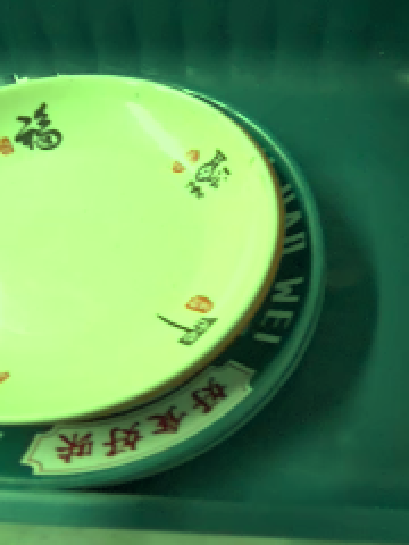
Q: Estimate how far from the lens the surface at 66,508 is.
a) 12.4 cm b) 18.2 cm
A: a
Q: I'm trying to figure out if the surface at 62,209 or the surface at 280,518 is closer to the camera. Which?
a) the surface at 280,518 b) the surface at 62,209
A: a
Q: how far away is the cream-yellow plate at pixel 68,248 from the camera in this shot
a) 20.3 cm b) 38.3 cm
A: a
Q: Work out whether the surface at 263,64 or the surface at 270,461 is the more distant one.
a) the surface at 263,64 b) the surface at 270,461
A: a
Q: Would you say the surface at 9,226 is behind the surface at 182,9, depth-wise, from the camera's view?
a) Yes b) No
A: b
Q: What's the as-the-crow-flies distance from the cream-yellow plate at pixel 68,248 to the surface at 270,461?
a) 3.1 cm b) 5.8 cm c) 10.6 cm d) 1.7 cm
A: c
